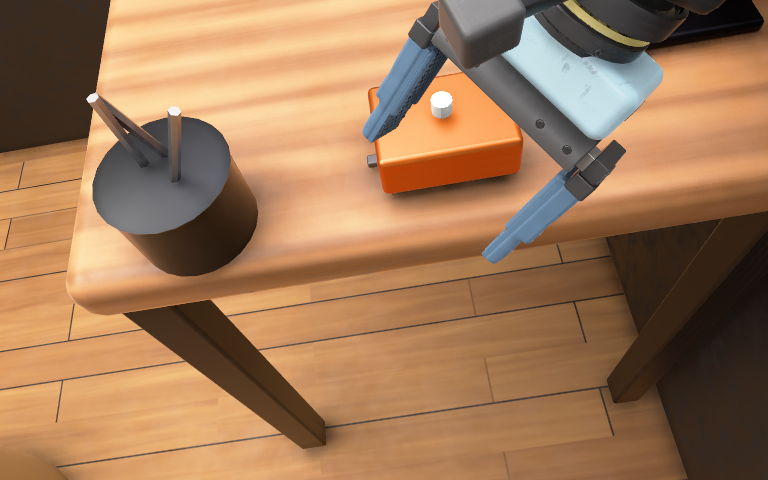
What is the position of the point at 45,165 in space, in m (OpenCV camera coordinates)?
(-0.898, -0.198, 1.601)

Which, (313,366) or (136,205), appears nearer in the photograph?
(136,205)

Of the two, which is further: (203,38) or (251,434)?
(251,434)

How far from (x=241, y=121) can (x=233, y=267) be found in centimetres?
14.6

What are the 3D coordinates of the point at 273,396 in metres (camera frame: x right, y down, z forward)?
(-0.155, 0.219, 0.846)

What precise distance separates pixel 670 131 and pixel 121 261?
458 millimetres

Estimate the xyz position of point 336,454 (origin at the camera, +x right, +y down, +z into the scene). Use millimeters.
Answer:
(-91, 411, 1155)

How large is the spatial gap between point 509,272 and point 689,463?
0.48m

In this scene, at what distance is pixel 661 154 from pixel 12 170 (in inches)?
65.27

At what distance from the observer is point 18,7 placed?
1.26 metres

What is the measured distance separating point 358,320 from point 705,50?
2.931 ft

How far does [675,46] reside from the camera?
0.53 meters

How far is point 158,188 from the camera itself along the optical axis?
42.8cm

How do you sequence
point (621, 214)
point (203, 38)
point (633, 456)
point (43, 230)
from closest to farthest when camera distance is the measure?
point (621, 214), point (203, 38), point (633, 456), point (43, 230)

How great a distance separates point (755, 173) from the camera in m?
0.46

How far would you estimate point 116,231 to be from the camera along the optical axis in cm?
50.7

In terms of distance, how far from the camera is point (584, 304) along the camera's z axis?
4.065ft

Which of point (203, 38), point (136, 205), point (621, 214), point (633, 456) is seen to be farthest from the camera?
point (633, 456)

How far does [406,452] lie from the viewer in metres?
1.14

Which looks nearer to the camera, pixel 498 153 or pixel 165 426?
pixel 498 153

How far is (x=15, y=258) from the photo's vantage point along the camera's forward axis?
57.76 inches

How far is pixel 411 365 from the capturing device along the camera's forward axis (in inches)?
48.08

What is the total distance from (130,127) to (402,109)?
189 mm
